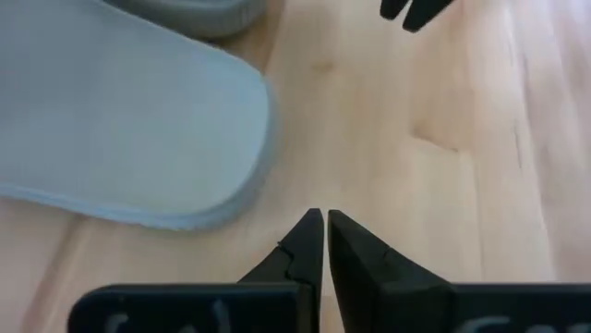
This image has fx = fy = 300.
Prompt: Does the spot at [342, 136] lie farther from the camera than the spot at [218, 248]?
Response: Yes

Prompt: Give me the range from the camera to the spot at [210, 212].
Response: 12.7 centimetres

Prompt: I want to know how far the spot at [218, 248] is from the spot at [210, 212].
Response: 1.7 centimetres

